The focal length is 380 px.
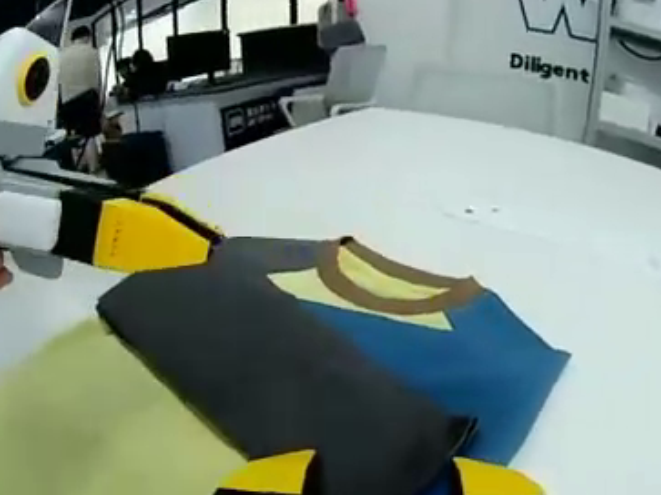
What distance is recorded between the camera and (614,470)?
138 mm

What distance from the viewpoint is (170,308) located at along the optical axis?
0.902ft

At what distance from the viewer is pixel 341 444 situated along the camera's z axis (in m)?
0.174

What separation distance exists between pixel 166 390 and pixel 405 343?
157mm

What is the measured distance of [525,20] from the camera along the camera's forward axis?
1.914 m

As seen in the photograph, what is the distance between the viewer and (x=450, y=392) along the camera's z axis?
0.195 meters

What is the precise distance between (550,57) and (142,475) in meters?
2.660

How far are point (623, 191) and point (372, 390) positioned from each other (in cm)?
56.4

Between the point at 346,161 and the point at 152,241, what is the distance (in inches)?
19.34

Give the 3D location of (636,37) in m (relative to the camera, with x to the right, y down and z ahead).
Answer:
(1.630, -1.253, 1.396)

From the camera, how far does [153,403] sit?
20.8 cm

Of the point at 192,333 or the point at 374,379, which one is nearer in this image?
the point at 374,379

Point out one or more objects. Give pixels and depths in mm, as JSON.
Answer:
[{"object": "folded garment", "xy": [317, 366], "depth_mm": 225}]

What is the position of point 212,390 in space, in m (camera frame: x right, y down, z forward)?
(-0.072, 0.083, 0.211)

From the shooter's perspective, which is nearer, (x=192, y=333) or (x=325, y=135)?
(x=192, y=333)

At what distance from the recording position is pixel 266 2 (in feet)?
10.899

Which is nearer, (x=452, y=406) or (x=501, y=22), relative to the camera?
(x=452, y=406)

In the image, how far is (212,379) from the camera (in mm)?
219
